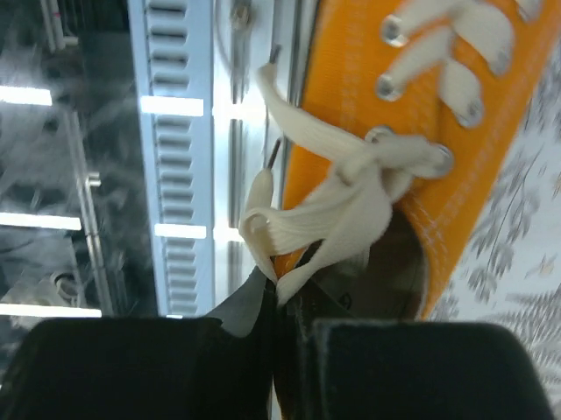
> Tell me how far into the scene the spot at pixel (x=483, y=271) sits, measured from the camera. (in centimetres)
22.9
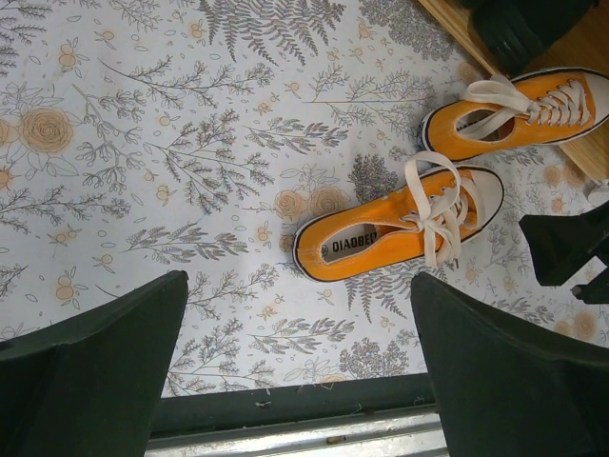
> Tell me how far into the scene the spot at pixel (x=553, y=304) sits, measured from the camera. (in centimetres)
46.8
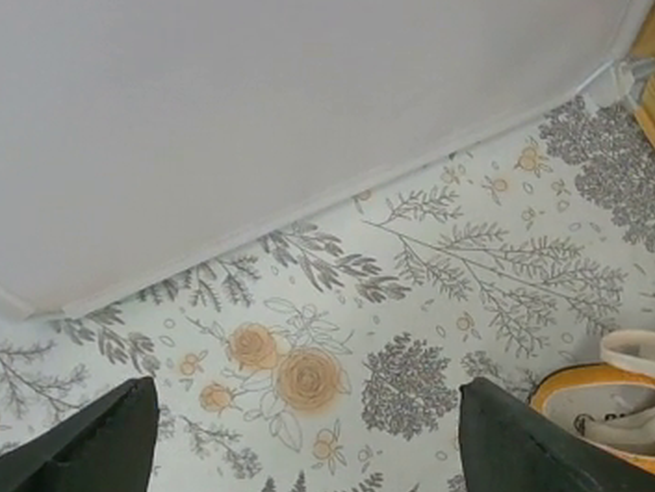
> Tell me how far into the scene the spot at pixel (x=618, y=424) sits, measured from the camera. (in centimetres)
38.7
